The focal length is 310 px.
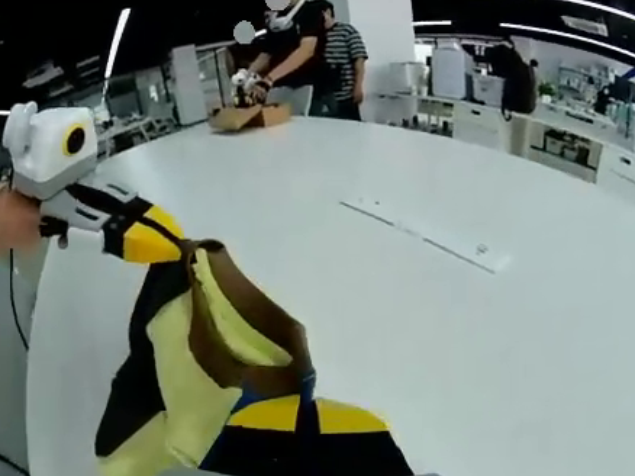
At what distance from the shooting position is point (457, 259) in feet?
1.242

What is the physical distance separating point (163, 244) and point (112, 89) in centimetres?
616.7

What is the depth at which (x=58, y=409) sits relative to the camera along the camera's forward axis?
197 millimetres

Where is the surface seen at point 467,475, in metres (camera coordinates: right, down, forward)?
(0.113, 0.170, 0.153)

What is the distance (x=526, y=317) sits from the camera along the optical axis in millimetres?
274

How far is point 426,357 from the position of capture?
0.842 ft

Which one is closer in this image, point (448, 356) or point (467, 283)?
point (448, 356)

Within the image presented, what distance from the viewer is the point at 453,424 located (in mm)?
195

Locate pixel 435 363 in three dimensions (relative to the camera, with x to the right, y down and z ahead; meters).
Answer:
(0.110, 0.114, 0.250)

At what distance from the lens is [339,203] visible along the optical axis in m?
0.542

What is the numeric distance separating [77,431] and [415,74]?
2.962 metres

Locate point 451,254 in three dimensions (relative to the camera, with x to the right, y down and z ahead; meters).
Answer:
(0.182, 0.021, 0.386)

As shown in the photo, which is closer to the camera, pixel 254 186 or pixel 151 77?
pixel 254 186

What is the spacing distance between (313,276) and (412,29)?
3.588m

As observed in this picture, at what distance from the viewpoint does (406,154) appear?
0.774m

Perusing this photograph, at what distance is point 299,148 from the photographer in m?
0.896

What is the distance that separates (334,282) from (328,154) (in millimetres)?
528

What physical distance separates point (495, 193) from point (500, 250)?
214mm

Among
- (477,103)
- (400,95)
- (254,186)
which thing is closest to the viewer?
(254,186)

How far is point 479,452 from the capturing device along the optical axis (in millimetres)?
168

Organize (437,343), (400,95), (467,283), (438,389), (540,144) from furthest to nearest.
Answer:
(540,144) > (400,95) > (467,283) > (437,343) > (438,389)

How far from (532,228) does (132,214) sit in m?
0.550

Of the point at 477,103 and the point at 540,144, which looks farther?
the point at 540,144
